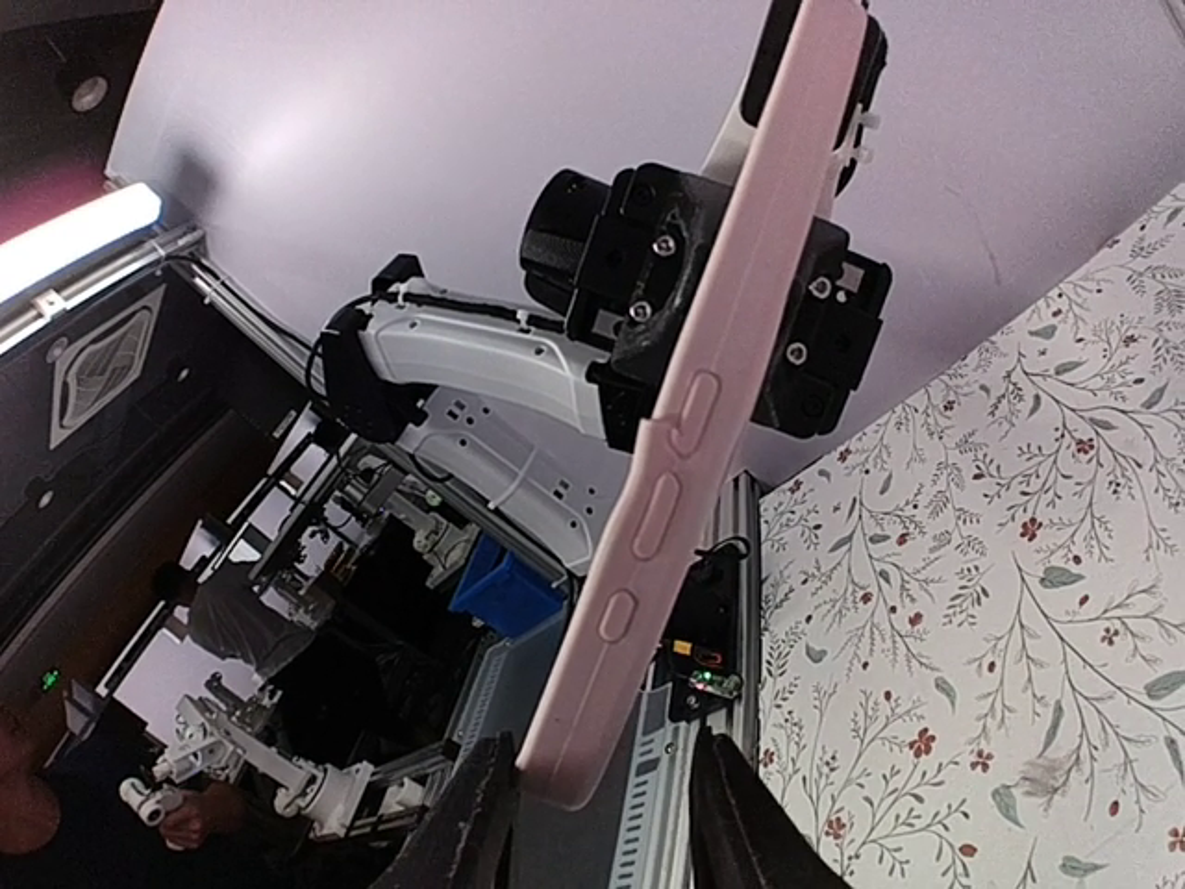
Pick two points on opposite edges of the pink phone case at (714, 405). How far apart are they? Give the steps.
Actual size ≈ 1.3 cm
Endpoints: (662, 386), (749, 419)
Size in pixels = √((749 − 662)² + (419 − 386)²) = 93 px
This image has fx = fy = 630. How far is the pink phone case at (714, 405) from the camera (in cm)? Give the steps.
Distance = focal length × actual size / size in pixels = 630 × 1.3 / 93 = 8.8 cm
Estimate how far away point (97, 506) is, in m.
3.477
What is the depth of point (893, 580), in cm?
44.4
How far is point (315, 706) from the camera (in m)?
2.827
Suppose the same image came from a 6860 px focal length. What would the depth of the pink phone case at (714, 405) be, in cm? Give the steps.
Distance = focal length × actual size / size in pixels = 6860 × 1.3 / 93 = 95.9 cm
